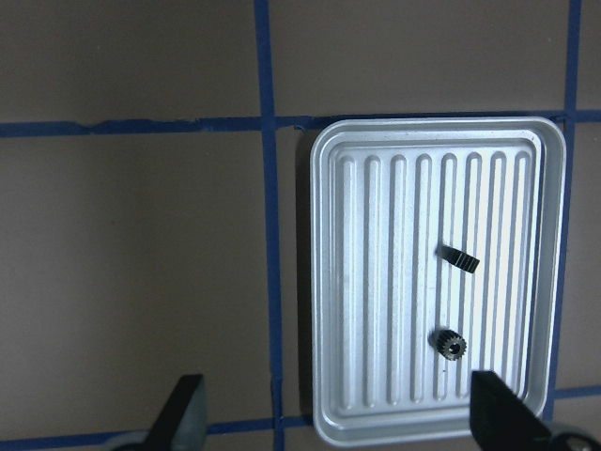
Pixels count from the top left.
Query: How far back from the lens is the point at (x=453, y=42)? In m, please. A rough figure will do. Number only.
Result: 0.32
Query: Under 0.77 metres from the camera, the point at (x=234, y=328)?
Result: Yes
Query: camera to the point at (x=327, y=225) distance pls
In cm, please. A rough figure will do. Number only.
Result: 33
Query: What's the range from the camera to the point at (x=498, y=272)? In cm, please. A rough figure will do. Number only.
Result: 36
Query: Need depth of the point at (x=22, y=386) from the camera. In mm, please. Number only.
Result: 329
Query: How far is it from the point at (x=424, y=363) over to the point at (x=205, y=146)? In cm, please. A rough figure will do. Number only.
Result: 25
